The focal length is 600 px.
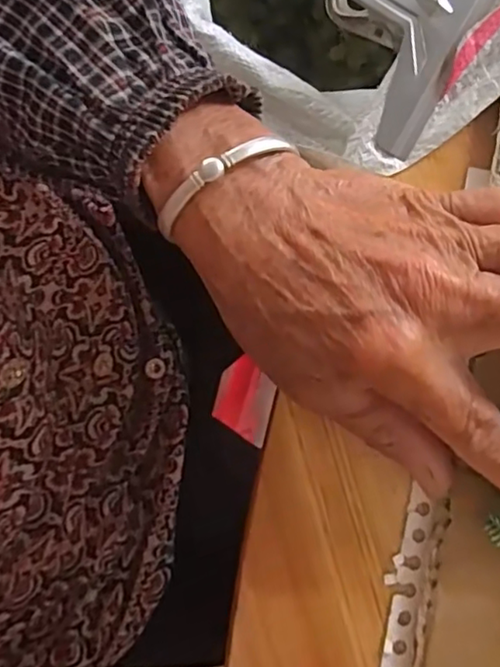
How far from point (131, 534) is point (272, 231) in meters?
0.29

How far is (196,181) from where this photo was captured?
0.20 m

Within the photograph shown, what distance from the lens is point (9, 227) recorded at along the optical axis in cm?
29.8

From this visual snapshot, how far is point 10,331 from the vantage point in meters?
0.30

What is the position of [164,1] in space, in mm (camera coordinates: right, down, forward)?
(-35, -137, 231)

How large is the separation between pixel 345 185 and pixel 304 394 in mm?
71

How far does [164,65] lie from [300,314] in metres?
0.10

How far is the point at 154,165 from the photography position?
0.671 feet

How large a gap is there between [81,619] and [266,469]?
25.0cm

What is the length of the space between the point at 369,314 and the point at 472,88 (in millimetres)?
109

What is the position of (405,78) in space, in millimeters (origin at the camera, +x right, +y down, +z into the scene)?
(62, -102, 216)

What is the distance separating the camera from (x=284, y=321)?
0.19 meters

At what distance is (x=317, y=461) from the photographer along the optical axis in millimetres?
232

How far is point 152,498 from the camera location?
0.44 m

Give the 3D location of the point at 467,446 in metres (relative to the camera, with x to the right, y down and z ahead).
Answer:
(0.068, 0.032, 0.190)

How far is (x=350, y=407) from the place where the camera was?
8.14 inches

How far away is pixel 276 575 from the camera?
0.23 metres

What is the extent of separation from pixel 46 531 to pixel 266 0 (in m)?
0.39
